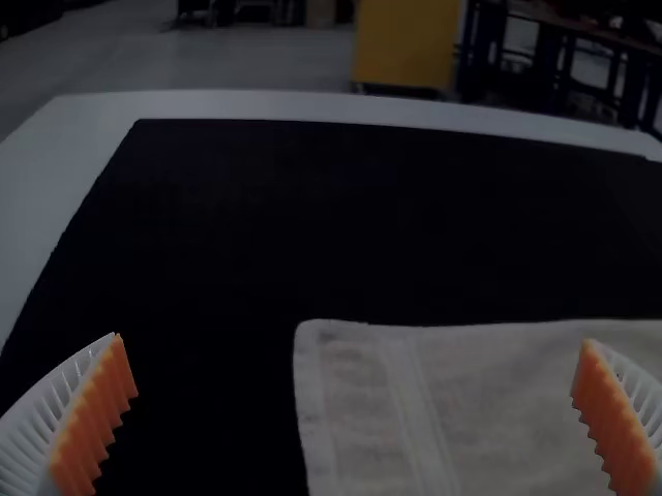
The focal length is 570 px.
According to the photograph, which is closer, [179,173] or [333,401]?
[333,401]

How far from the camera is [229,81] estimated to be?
4105 mm

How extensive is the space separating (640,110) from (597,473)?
4.150 m

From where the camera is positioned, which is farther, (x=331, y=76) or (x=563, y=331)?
(x=331, y=76)

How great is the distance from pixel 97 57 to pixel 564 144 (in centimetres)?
526.4

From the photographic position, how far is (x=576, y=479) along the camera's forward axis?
316 mm

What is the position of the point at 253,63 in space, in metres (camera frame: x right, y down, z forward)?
(-0.898, -1.703, 4.672)

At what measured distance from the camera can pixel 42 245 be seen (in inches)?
19.76

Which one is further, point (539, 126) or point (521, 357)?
point (539, 126)

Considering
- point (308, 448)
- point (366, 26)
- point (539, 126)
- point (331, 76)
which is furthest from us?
point (331, 76)

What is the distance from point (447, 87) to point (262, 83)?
54.60 inches

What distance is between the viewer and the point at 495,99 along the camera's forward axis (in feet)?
13.404

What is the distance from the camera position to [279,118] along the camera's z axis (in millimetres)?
912

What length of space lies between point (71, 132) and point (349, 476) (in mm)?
743

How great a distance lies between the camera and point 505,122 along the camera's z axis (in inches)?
41.26

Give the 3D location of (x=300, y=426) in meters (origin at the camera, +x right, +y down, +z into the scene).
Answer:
(-0.035, 0.106, 0.346)

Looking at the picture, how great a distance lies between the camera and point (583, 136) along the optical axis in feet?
3.460

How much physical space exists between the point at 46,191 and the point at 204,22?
6.840 m

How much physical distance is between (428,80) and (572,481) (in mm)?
3849

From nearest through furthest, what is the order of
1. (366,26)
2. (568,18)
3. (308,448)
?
(308,448)
(568,18)
(366,26)

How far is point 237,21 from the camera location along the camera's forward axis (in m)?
6.588

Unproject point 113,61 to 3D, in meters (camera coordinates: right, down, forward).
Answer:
(-2.323, -1.880, 4.685)

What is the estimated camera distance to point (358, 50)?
3.719 m
